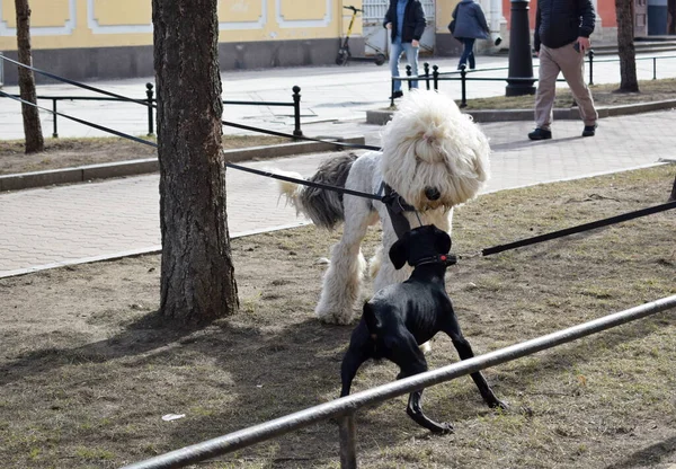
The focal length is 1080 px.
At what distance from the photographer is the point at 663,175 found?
11.0 meters

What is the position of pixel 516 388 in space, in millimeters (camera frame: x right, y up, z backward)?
(854, -736, -5145)

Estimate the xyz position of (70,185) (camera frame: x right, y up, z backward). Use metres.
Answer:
(-2.92, 0.54, -11.75)

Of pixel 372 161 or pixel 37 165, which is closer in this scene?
pixel 372 161

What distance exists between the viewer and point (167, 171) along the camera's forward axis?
254 inches

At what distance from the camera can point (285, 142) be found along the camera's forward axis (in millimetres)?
14289

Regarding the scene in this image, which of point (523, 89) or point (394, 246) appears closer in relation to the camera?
point (394, 246)

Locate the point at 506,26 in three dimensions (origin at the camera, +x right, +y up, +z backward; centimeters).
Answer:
(572, 705, -3650)

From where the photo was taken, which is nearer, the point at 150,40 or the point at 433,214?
the point at 433,214

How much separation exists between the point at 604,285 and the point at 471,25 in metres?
20.9

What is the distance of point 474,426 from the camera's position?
466 cm

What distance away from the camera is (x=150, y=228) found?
941cm

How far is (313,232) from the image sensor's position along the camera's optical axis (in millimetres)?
8953

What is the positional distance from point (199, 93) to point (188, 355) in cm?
158

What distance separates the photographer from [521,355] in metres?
3.57

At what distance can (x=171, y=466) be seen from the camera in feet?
8.84

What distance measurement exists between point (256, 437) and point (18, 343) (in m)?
3.51

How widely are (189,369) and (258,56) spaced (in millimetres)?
25454

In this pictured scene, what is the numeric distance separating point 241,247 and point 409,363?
13.8 feet

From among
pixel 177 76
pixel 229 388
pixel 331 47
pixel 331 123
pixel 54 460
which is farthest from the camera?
pixel 331 47

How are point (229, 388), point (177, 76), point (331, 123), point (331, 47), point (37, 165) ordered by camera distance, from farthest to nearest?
point (331, 47) > point (331, 123) > point (37, 165) > point (177, 76) > point (229, 388)

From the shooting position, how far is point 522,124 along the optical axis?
16.4m

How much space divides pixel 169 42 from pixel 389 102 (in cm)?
1407
